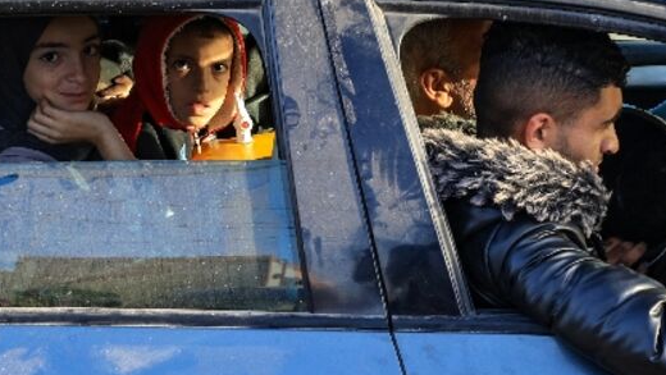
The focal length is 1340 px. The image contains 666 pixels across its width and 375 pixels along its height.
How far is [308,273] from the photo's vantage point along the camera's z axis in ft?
6.13

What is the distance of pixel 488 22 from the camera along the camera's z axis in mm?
2272

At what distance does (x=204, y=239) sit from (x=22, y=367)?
30cm

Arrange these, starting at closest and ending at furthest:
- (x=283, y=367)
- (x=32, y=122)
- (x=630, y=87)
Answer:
(x=283, y=367) < (x=32, y=122) < (x=630, y=87)

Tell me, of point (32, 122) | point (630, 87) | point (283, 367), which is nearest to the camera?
point (283, 367)

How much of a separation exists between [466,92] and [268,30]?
2.54 feet

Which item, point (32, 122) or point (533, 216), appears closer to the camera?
point (533, 216)

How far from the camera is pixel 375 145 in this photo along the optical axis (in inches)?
73.7

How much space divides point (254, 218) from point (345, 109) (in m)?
0.20

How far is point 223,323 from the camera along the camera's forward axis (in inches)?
73.5

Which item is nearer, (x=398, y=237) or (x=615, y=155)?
(x=398, y=237)

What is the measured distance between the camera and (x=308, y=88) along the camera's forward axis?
1878 mm

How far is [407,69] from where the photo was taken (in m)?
2.30

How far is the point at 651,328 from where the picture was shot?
1.83 metres

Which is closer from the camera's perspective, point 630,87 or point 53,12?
point 53,12

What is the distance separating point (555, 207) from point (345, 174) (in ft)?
1.20

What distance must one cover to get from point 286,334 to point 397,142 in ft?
1.01

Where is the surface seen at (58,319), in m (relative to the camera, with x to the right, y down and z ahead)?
(-0.38, 0.18, 1.86)

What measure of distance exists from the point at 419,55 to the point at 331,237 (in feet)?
2.19

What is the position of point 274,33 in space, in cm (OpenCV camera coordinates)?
(-8, -22, 189)

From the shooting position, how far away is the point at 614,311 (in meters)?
1.84

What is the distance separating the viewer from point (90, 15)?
2.09 metres

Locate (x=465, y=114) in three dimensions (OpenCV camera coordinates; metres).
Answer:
(0.26, -0.14, 2.60)
